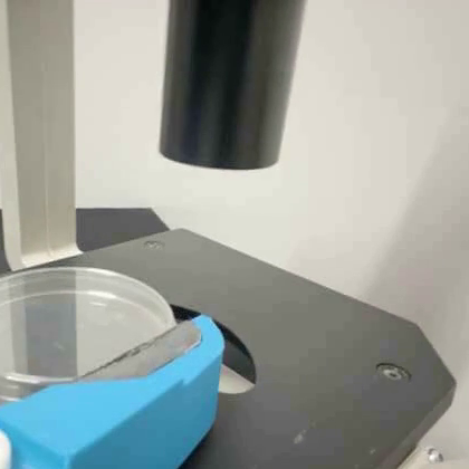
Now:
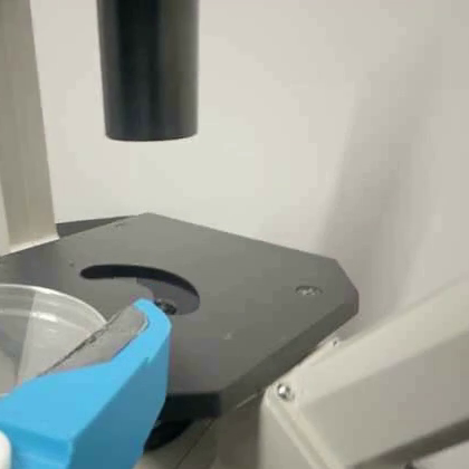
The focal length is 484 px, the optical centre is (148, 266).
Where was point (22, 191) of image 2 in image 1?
[42, 195]
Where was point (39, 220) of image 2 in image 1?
[57, 229]
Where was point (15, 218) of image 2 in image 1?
[30, 225]
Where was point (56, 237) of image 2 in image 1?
[77, 250]
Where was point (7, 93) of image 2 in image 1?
[38, 79]
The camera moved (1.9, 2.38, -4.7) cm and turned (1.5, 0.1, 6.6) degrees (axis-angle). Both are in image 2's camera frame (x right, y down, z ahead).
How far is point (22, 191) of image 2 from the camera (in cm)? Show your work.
Same point in image 1: (42, 195)
Lens distortion: small
Without the rotation = (42, 195) rotated by (-1.5, -0.1, -6.6) degrees = (35, 220)
Parallax in y = 220 - 191 = 29 px
Pixels from centre = 220 - 266 = -46 px
Depth = (focal length * move down - pixels from centre * move ahead) / parallax = (484 * 2.38 - (-46) * (-4.7)) / 29 = (1151.92 - 216.2) / 29 = 935.72 / 29 = 32.3 cm
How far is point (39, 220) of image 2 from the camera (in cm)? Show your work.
Same point in image 1: (57, 229)
Lens distortion: small
Without the rotation = (57, 229) rotated by (-1.5, -0.1, -6.6) degrees = (53, 252)
Parallax in y = 252 - 220 = 32 px
Pixels from centre = 252 - 266 = -14 px
Depth = (focal length * move down - pixels from centre * move ahead) / parallax = (484 * 2.38 - (-14) * (-4.7)) / 32 = (1151.92 - 65.8) / 32 = 1086.12 / 32 = 33.9 cm
